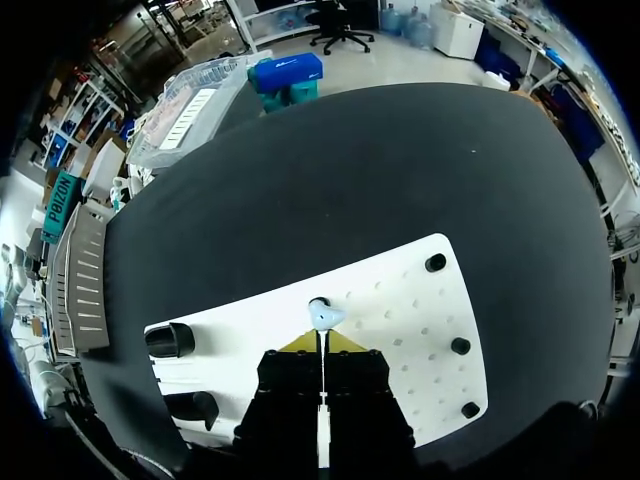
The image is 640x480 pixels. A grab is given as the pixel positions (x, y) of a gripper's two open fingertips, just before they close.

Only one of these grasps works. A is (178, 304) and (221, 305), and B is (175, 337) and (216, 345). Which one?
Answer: B

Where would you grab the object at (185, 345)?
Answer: [[191, 294], [200, 378]]

